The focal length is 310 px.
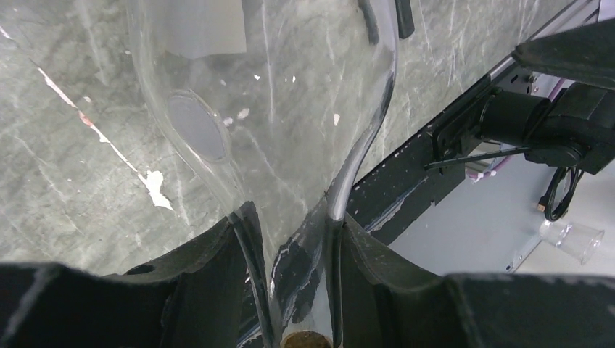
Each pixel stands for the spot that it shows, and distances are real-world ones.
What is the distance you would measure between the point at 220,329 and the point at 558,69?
170mm

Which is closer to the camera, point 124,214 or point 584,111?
point 124,214

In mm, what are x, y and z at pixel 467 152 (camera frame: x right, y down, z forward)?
(213, -31, 413)

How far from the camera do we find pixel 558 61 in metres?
0.136

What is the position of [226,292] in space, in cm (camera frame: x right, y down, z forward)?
(-2.3, 3.3, 8.8)

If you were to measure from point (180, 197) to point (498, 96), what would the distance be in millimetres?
380

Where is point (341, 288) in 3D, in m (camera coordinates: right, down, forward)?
(0.010, 0.033, 0.091)

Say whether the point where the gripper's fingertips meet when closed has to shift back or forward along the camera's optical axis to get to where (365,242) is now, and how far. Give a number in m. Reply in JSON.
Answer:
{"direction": "back", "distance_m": 0.052}

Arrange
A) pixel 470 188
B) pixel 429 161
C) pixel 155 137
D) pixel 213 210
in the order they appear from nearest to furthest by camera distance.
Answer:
pixel 155 137 < pixel 213 210 < pixel 429 161 < pixel 470 188

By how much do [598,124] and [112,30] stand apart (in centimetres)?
40.1

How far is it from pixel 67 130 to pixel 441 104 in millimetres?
354

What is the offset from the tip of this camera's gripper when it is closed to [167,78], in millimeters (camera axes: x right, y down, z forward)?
(-72, -72, 24)

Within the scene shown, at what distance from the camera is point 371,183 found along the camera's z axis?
34.6 cm

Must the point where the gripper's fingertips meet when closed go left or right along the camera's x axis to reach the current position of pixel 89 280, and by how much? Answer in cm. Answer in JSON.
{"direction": "left", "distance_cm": 2.1}

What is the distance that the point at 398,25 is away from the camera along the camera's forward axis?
280 mm

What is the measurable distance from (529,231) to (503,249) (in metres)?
0.107

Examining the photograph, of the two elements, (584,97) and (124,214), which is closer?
(124,214)

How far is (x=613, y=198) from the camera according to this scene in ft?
2.640

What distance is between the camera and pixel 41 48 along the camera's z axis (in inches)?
6.51

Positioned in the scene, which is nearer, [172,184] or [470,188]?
[172,184]

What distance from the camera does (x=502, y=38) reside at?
0.384 metres

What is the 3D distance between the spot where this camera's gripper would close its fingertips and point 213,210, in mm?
127

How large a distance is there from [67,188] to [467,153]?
16.79 inches

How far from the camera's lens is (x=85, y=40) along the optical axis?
17.4 cm

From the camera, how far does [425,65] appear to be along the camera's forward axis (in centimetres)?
32.7

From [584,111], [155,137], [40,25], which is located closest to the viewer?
[40,25]

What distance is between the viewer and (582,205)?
0.816m
